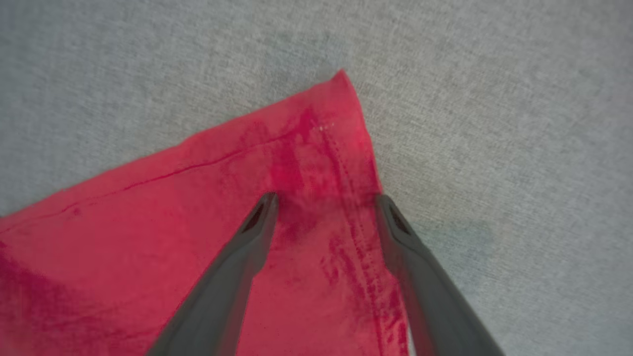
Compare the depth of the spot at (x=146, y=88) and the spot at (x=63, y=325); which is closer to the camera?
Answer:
The spot at (x=146, y=88)
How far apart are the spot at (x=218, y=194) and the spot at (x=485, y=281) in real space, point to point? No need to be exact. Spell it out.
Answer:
Six inches
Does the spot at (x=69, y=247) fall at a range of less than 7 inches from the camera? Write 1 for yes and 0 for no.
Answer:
1
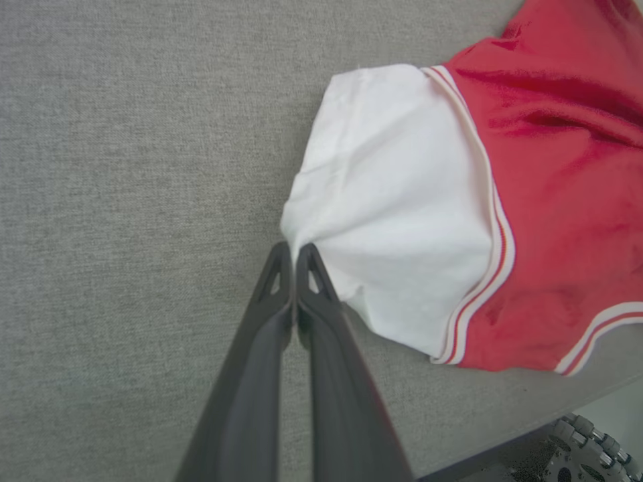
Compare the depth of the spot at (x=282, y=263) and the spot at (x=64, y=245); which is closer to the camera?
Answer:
The spot at (x=282, y=263)
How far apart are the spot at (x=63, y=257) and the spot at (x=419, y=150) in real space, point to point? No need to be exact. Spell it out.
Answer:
Six inches
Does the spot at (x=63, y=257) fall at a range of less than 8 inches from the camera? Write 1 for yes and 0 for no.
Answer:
1
